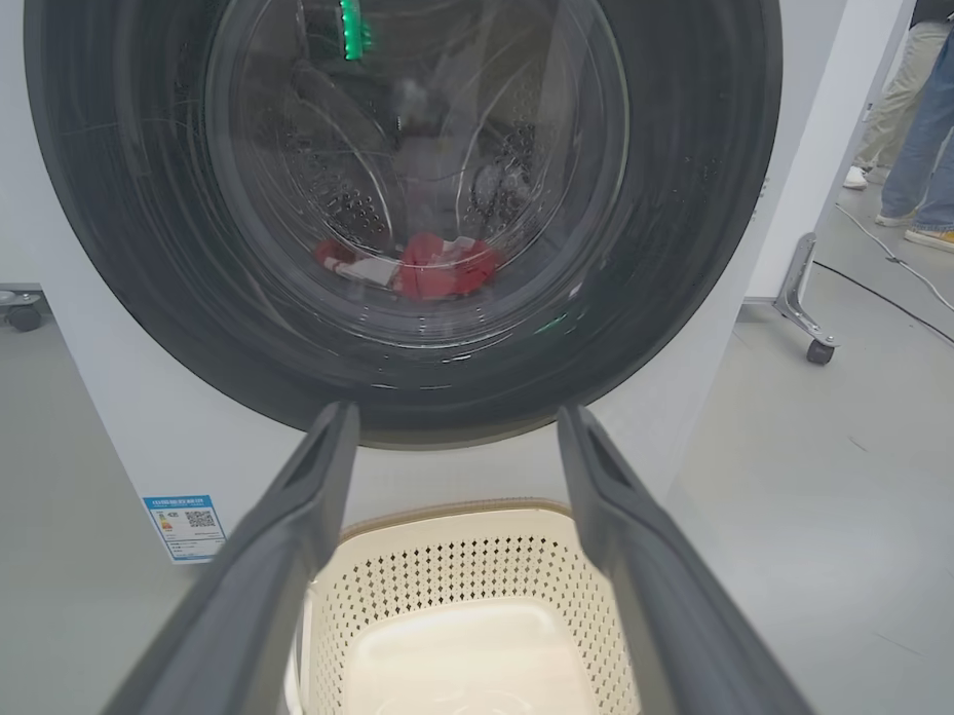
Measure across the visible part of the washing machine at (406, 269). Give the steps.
Physical size: about 53.9 cm
Edge pixels: (38, 269), (749, 269)
Apparent size = 749 - 38 = 711 px
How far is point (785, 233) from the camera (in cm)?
102.4
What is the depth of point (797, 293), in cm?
108.5
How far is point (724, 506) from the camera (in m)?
0.670
